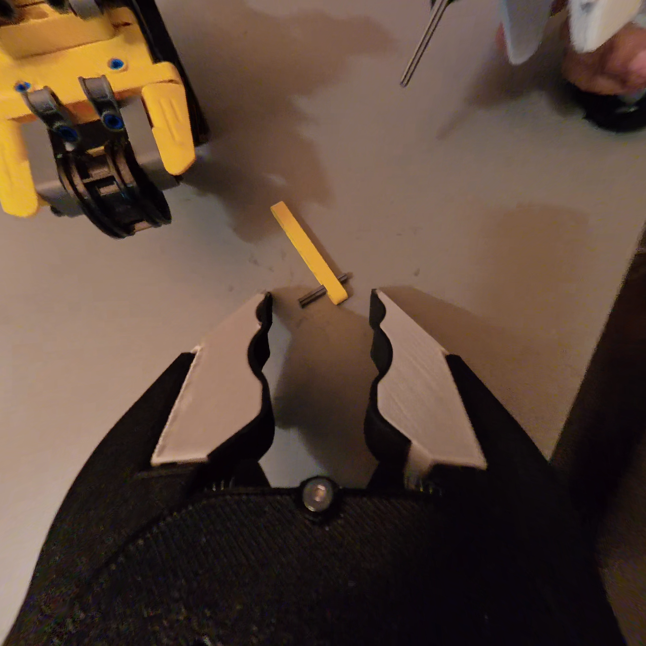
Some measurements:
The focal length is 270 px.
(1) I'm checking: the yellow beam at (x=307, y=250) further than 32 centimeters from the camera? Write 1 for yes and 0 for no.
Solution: 0
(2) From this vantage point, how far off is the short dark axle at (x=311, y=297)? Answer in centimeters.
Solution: 15.2 centimeters.
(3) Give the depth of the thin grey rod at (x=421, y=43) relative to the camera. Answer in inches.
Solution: 4.7 inches.
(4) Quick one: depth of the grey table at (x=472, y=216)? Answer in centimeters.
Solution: 16.4 centimeters.
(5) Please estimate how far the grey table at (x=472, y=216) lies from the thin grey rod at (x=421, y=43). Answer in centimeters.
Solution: 8.8 centimeters.
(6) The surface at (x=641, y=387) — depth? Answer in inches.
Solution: 5.5 inches.
